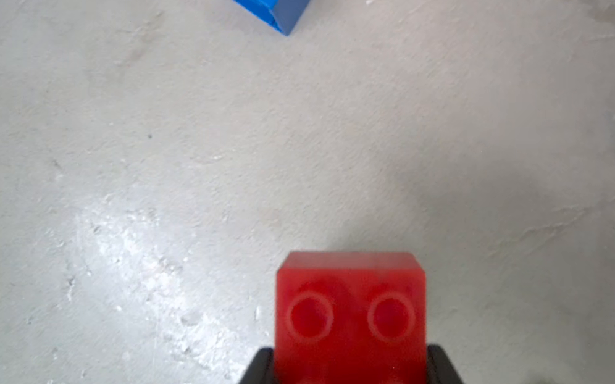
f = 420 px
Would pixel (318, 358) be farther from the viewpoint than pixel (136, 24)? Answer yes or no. No.
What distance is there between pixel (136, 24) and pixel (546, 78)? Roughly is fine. Approximately 0.16 meters.
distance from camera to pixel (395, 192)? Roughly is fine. Approximately 0.16 meters.
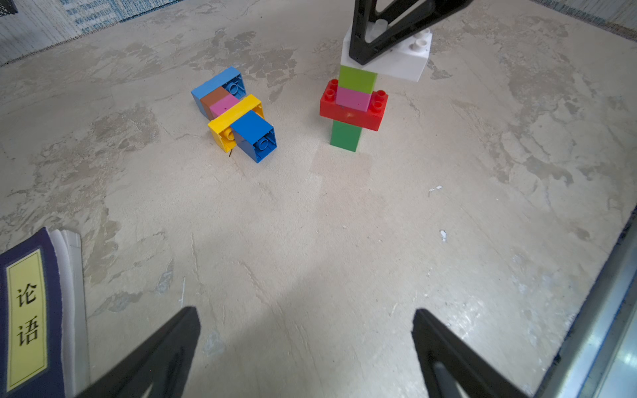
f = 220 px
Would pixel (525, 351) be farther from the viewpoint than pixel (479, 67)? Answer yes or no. No.
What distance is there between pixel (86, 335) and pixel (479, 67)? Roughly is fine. Approximately 0.54 meters.
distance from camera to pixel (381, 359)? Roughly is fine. Approximately 0.17 meters.
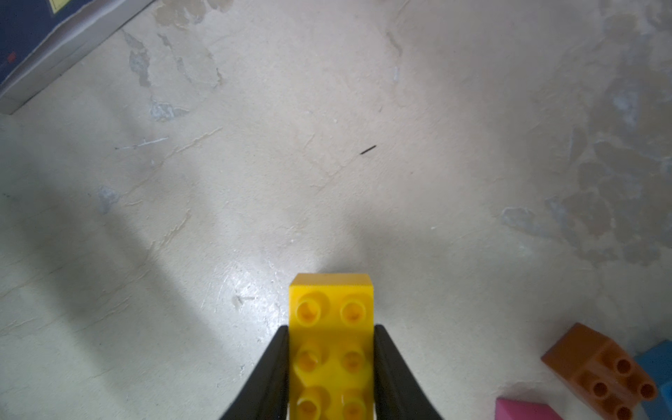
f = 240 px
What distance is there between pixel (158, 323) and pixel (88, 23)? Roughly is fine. Approximately 0.20 meters.
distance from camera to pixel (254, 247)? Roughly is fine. Approximately 0.16 meters.
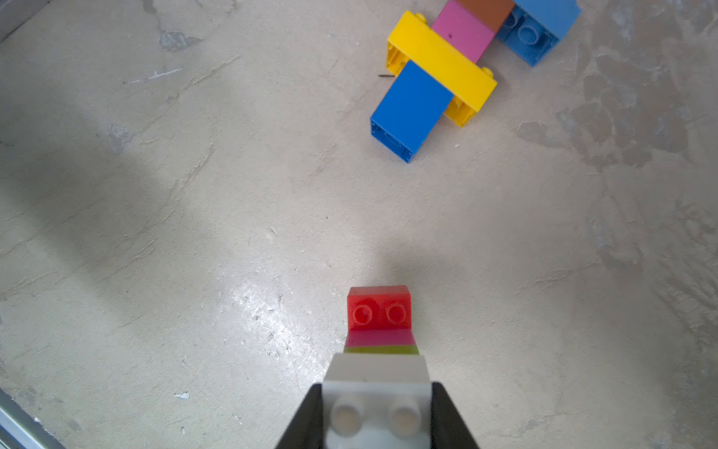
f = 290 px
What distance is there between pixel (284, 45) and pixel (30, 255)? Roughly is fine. Approximately 0.22 meters.
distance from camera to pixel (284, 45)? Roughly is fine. Approximately 0.20 meters.
